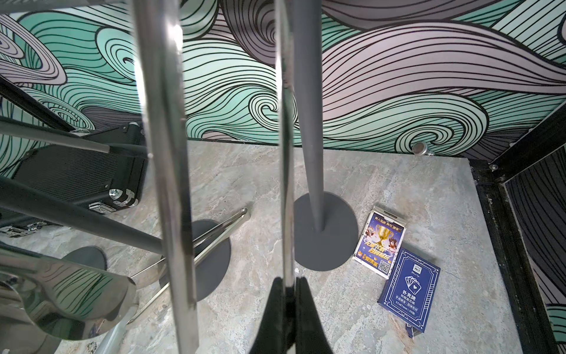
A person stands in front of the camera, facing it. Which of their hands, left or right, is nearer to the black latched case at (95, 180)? Right.
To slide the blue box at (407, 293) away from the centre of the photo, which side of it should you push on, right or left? Left.
